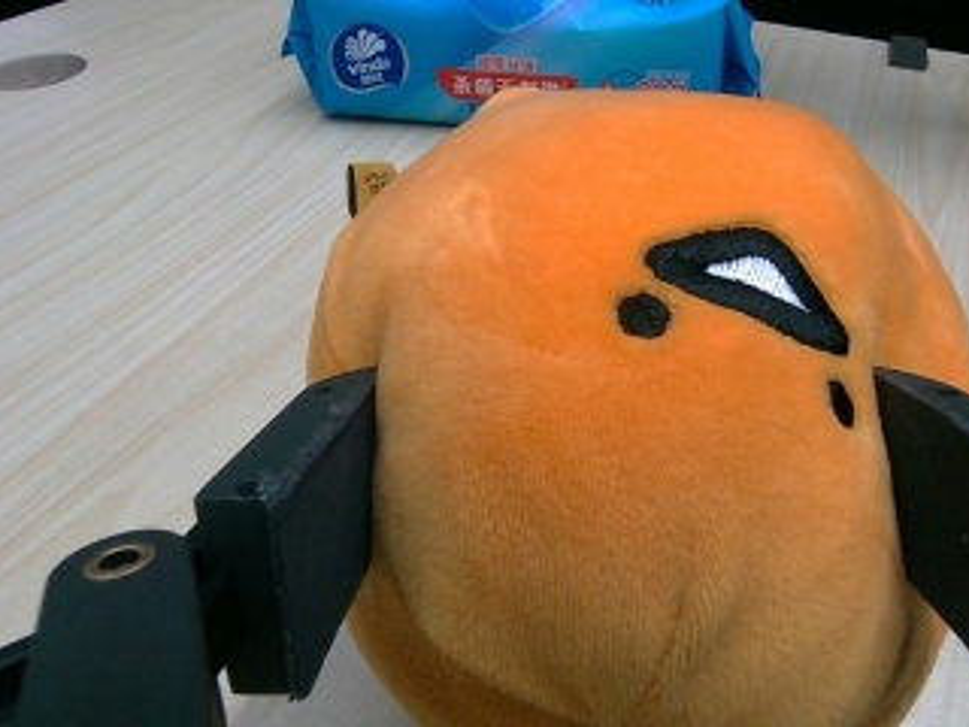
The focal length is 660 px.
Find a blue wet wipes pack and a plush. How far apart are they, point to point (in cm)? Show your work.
Blue wet wipes pack: at (404, 59), depth: about 28.3 cm
Plush: at (631, 283), depth: about 7.8 cm
Offset across the image: about 14.5 cm
Depth offset = 28.3 - 7.8 = 20.5 cm
Distance = sqrt(offset across the image^2 + depth offset^2) = sqrt(14.5^2 + 20.5^2) = 25.1 cm
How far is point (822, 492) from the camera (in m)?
0.075
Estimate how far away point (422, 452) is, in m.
0.078
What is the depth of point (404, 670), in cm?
8.4
